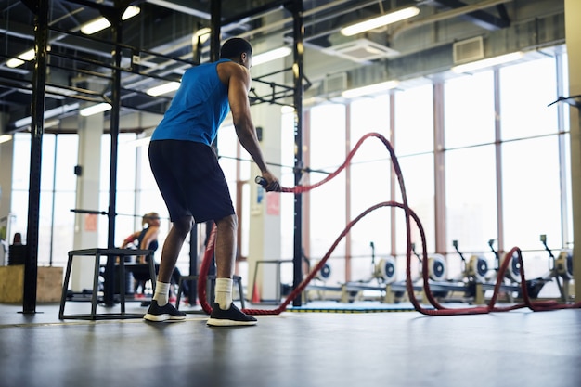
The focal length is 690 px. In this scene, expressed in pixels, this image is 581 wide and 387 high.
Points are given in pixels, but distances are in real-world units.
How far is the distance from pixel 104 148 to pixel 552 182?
10312 mm

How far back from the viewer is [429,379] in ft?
5.09

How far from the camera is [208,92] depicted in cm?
355

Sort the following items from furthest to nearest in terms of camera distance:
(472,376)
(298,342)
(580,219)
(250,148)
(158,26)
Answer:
(158,26)
(580,219)
(250,148)
(298,342)
(472,376)

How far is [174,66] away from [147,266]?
5.79m

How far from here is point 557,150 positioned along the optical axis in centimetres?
1216

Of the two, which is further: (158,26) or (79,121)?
(79,121)

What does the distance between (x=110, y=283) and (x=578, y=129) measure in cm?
481

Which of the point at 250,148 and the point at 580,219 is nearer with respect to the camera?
the point at 250,148

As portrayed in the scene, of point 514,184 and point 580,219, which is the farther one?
point 514,184

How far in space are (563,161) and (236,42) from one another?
9817mm

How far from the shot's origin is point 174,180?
3643 mm

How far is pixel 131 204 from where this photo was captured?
1745cm

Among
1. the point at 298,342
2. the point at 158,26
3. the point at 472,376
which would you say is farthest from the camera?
the point at 158,26

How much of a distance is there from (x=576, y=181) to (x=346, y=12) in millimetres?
5196

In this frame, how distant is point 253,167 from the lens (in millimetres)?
11875

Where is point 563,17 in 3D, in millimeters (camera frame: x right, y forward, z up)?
(4147, 10438, 2675)

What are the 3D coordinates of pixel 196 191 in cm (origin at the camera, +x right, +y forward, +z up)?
(-47, 342, 1)

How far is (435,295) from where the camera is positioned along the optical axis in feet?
38.8

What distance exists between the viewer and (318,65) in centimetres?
1380

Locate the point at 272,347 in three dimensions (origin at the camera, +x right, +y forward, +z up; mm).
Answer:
(-59, 2260, -506)

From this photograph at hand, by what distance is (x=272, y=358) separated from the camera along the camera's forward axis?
6.35 ft

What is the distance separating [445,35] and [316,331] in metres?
9.66
